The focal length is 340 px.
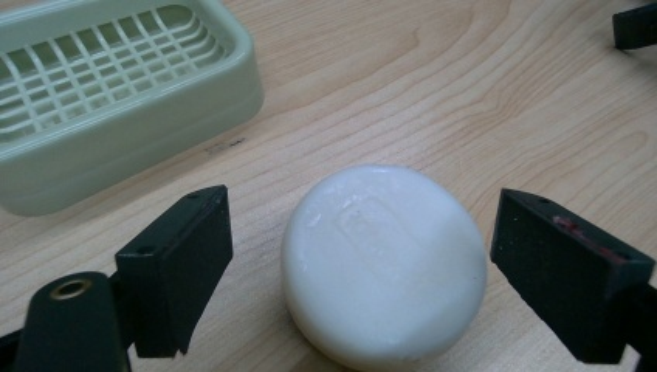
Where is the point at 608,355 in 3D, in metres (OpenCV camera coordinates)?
(0.053, 0.032, 0.063)

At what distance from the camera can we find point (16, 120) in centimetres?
13.9

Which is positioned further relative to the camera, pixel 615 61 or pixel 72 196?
pixel 615 61

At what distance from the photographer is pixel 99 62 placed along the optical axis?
16.3cm

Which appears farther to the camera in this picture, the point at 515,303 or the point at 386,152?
the point at 386,152

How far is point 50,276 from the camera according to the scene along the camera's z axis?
12.4cm

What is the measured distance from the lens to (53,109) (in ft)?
0.48

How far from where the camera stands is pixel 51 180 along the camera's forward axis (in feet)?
0.42

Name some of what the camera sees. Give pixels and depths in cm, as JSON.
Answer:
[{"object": "green slatted soap dish", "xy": [115, 140], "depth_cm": 13.1}, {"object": "round white soap bar", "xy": [385, 259], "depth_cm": 10.1}]

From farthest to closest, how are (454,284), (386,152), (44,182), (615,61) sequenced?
(615,61), (386,152), (44,182), (454,284)

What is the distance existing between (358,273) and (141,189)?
0.10m

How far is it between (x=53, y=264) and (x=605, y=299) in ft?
0.55

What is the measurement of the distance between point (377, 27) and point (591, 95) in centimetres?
13.3

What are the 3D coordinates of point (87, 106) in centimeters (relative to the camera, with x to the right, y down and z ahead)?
(-10.5, -3.5, 14.5)

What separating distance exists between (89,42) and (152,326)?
0.17m

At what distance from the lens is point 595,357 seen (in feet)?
0.21

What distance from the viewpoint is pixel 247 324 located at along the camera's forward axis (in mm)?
121

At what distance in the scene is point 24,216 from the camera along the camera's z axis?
13.5 cm
